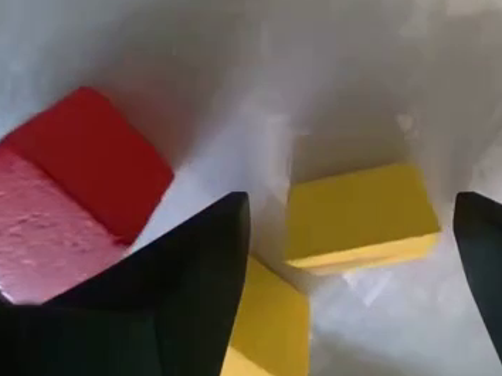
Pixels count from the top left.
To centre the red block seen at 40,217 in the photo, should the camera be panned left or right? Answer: left
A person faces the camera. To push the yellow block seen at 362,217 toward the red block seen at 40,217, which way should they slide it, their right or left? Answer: right
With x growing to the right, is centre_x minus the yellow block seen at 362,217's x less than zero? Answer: yes
